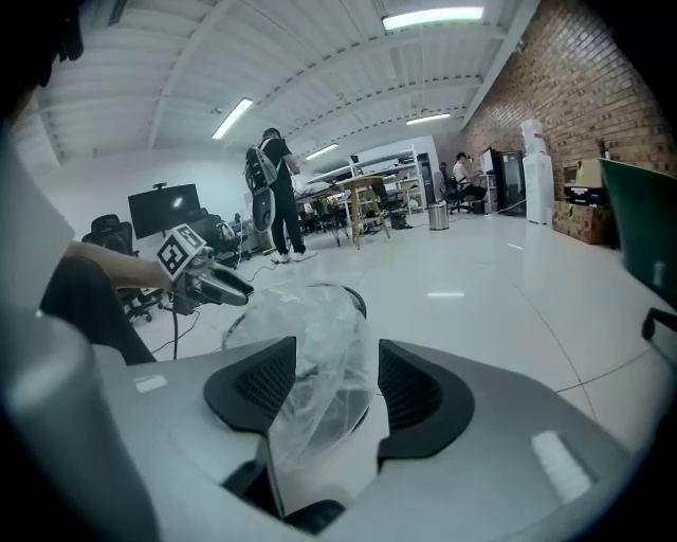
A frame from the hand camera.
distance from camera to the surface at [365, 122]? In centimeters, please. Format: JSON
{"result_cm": 357.0}
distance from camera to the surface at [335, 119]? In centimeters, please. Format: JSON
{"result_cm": 301.2}
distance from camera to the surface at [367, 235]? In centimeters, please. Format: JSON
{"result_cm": 239.2}
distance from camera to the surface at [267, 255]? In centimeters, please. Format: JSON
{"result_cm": 283.9}
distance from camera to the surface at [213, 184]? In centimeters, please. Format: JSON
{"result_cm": 278.9}
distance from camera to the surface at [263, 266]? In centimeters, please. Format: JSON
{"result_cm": 197.4}
